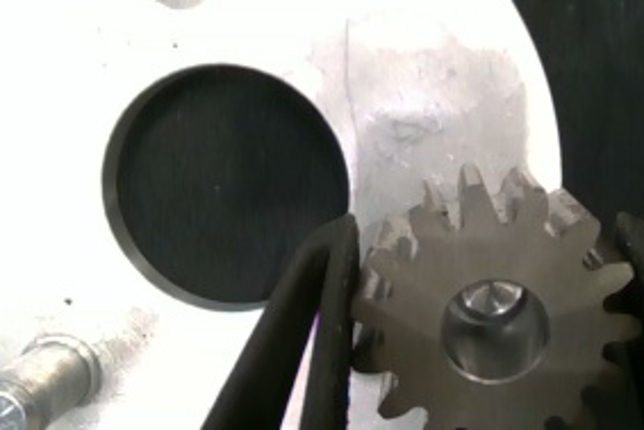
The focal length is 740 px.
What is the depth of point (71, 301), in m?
0.160
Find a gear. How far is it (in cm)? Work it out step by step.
Pixel: (488, 321)
Edges: (381, 235), (588, 387)
Size in pixels = sqrt((588 - 381)**2 + (387 - 235)**2) = 257 px
Physical size ~ 3.6 cm
Depth = focal length * physical size / size in pixels = 740 * 3.6 / 257 = 10.4 cm
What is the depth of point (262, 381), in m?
0.089
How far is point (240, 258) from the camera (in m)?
0.163
